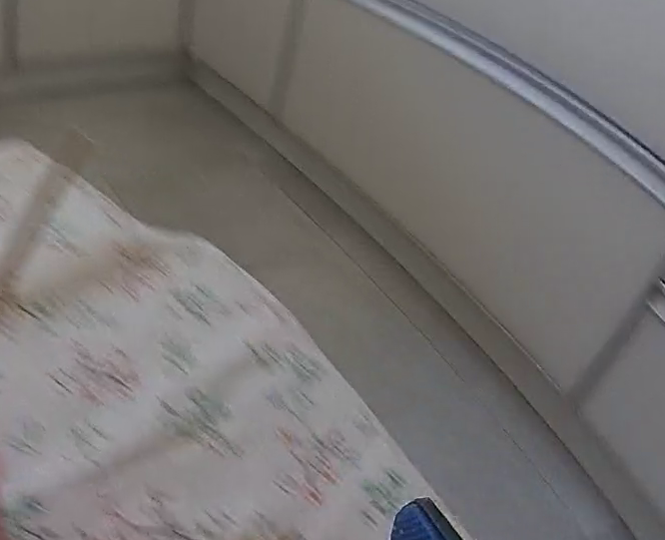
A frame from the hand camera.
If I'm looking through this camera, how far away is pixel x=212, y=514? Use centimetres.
That's 32.0 cm.
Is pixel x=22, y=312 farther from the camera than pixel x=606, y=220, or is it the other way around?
That would be pixel x=606, y=220.
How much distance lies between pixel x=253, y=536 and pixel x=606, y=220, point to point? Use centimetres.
roughly 56.7 cm
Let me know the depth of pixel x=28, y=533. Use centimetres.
Its depth is about 27.2 cm.
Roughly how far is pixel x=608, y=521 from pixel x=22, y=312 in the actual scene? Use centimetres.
~78.1 cm
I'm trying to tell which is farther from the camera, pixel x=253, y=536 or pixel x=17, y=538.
I think pixel x=253, y=536.
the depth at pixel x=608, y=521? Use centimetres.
About 75.3 cm.
